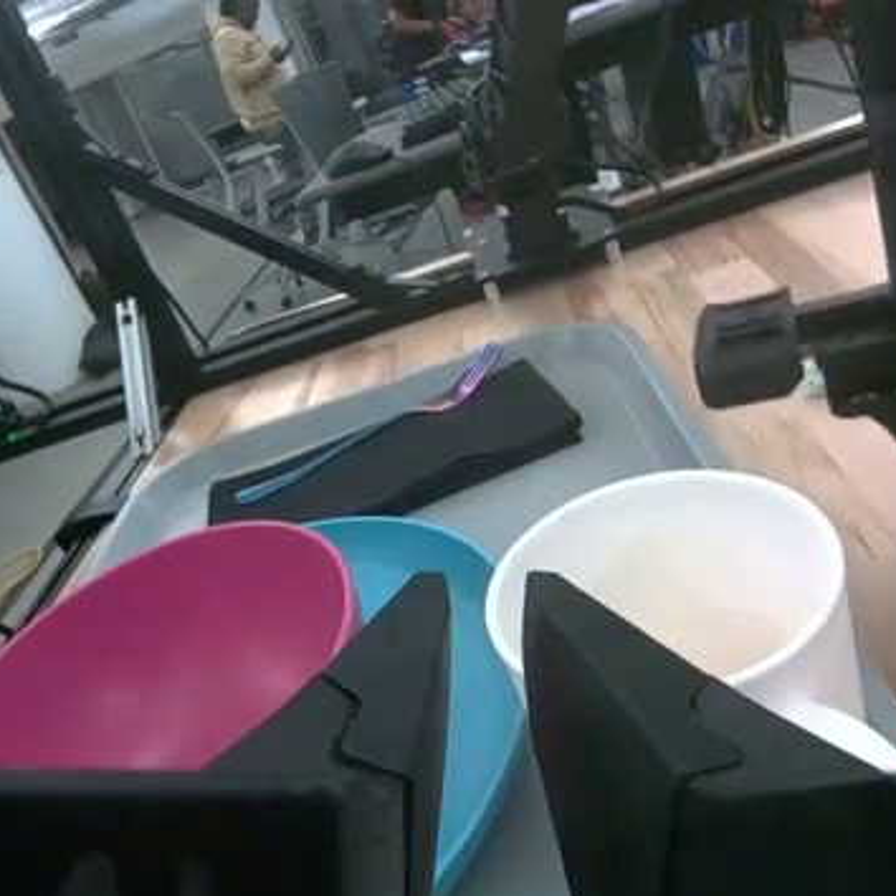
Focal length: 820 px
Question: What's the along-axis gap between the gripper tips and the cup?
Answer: Approx. 11.8cm

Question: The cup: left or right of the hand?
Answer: Right

